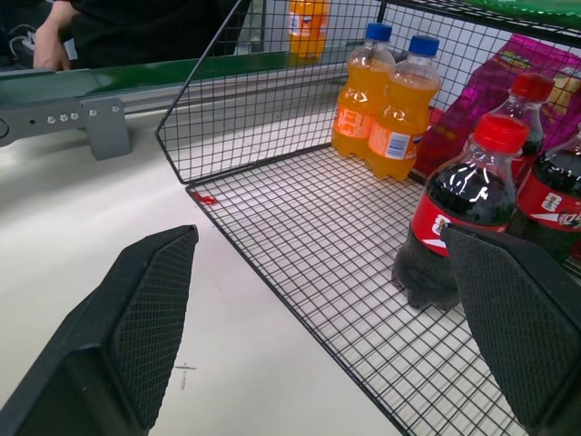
[request] Tell me which of point <383, 296> and point <147, 344> is more distant from the lens. Return JSON.
[reply] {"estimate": "point <383, 296>"}
[request] Which is the closer of the two, point <392, 326> or point <566, 111>? Return JSON.
[reply] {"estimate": "point <392, 326>"}
[request] What is the distance between the camera and point <75, 16>, in millimetres? Return JSON.
[reply] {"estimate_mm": 830}
[request] Does point <449, 378> sit beyond the 100 mm mark from the camera? Return JSON.
[reply] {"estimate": true}
[request] Let me know the depth of point <502, 365>. In millimetres, please. Return JSON.
[reply] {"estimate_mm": 75}
